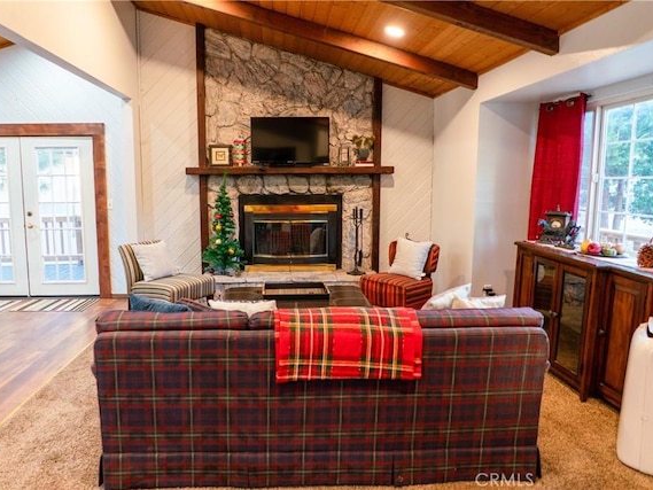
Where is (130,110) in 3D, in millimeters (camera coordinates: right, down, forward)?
(-2176, -1488, 5129)

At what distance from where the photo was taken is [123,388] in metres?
2.03

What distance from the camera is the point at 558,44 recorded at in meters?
3.32

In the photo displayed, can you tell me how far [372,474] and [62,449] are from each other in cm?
162

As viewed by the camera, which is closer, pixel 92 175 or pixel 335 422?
pixel 335 422

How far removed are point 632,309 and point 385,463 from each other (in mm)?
1719

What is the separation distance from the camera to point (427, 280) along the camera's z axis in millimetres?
4767

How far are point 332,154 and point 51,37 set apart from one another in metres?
3.21

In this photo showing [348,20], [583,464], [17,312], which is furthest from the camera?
[17,312]

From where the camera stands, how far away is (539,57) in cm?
358

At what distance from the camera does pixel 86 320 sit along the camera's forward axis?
15.5ft

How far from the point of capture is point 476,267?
15.6 ft

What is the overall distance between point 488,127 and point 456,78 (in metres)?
0.57

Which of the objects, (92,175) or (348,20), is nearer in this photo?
(348,20)

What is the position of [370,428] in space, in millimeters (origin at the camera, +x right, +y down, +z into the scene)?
(199, 840, 2145)

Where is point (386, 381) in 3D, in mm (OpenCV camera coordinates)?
(266, 612, 2103)

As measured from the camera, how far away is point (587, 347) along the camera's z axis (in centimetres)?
302

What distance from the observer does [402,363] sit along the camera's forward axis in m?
2.03

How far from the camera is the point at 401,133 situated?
5.82 meters

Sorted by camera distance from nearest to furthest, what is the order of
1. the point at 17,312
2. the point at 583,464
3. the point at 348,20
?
the point at 583,464 → the point at 348,20 → the point at 17,312

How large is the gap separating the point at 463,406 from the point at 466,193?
3099 mm

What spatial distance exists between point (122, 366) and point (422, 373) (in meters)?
1.32

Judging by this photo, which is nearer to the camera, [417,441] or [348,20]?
[417,441]
